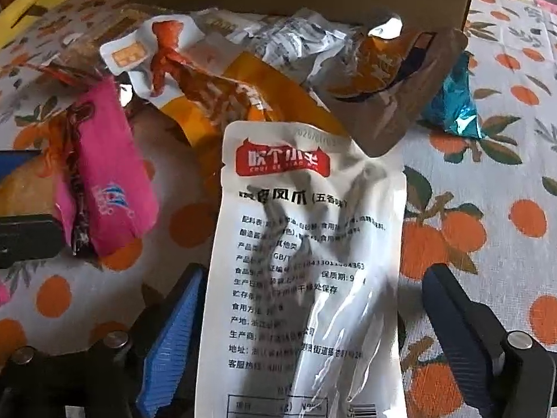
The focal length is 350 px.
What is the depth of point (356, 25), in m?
0.241
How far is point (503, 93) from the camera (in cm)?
19.2
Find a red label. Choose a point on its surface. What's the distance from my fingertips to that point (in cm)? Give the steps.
Where the fingertips would meet: pixel (319, 274), depth ≈ 12.9 cm
Red label: pixel (254, 159), depth ≈ 13.5 cm
Forward = object depth - fingertip depth = 13.5 - 12.9 = 0.6 cm
Right of the fingertips ≈ -2.5 cm
Down from the fingertips ≈ -4.4 cm
Total distance = sqrt(forward^2 + right^2 + down^2) = sqrt(0.6^2 + (-2.5)^2 + (-4.4)^2) = 5.1 cm
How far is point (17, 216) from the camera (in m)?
0.092
